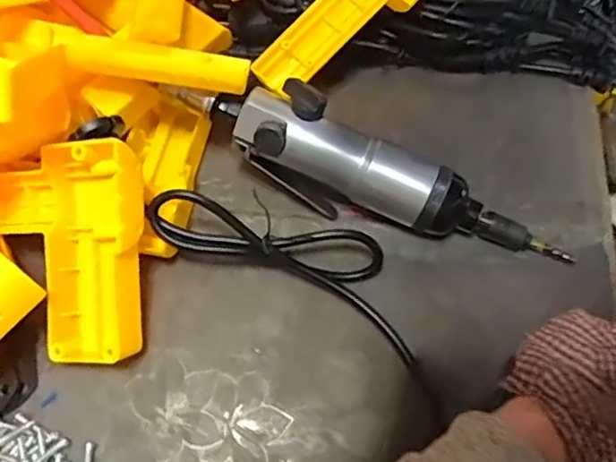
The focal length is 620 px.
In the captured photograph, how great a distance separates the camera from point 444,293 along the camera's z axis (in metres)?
0.37

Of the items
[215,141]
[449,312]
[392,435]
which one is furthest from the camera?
[215,141]

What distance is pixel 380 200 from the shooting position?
1.204 feet

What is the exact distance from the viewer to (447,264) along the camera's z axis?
1.229ft

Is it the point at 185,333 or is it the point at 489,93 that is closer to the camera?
the point at 185,333

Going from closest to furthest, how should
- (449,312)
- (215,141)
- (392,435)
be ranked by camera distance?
(392,435)
(449,312)
(215,141)

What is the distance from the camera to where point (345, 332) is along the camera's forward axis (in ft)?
1.16

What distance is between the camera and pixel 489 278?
371 millimetres

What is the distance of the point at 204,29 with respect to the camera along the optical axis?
0.41m

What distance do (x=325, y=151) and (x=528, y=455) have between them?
0.19 metres

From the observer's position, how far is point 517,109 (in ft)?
1.41

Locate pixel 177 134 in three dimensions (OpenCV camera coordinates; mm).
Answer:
(-87, -64, 415)

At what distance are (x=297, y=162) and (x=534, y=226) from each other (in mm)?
152

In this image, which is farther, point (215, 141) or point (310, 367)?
point (215, 141)

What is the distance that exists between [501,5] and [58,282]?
1.137 ft

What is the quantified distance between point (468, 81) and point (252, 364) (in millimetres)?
247

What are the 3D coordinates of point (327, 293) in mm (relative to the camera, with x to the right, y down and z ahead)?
(11, 37, 364)

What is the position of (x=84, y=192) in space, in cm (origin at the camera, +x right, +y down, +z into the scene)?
(-12.5, -2.2, 34.8)

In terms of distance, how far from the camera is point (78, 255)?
345 millimetres

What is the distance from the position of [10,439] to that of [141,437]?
6.8 centimetres

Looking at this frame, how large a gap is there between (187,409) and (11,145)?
0.17 meters

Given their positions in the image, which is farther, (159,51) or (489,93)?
(489,93)

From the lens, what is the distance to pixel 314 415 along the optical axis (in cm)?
33.7
